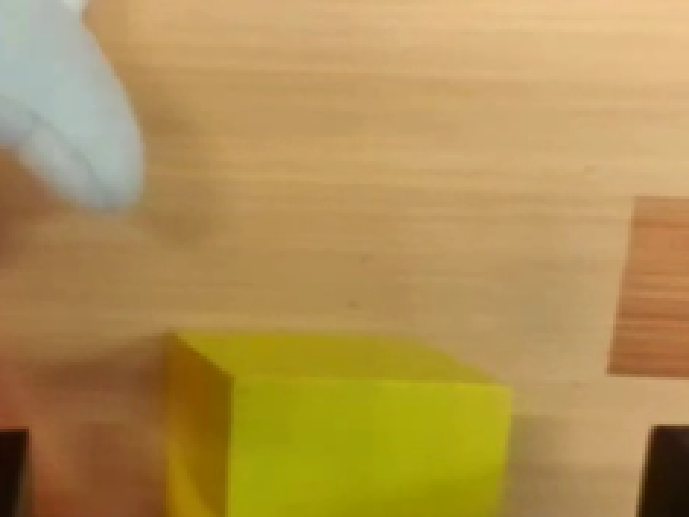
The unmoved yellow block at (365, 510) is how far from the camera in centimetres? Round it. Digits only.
16
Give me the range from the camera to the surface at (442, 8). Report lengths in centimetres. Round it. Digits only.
18
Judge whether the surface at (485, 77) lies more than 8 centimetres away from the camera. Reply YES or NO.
YES
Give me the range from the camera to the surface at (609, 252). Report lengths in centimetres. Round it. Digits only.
19
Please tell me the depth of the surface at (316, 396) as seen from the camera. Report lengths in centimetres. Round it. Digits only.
16
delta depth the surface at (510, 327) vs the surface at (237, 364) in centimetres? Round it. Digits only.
3
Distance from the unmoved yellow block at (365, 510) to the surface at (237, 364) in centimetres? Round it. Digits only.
3
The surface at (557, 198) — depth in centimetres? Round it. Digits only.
19
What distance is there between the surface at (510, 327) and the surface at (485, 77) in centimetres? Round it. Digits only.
4
